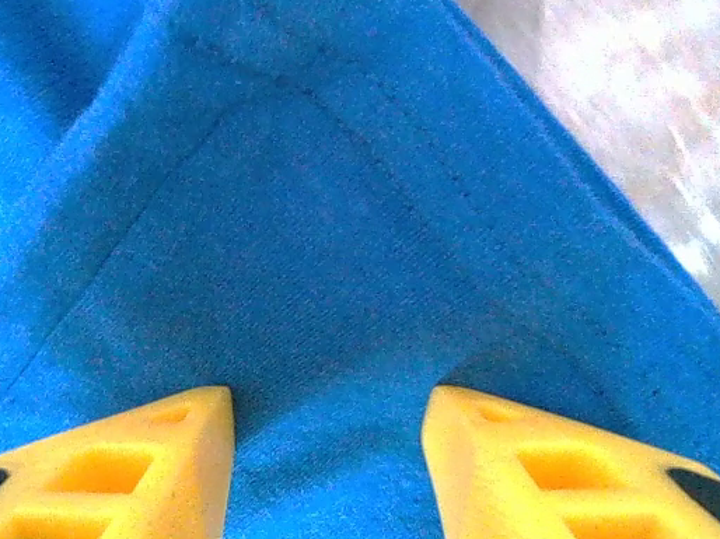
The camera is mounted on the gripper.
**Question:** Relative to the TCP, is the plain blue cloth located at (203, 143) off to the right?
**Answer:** no

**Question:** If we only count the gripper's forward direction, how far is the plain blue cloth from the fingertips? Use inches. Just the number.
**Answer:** 0.3

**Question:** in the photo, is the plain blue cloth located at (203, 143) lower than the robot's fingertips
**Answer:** no

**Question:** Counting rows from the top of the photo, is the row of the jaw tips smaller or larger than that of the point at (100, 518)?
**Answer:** smaller

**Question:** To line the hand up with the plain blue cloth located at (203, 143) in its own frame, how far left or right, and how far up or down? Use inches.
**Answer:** 0.8 left, 1.8 up

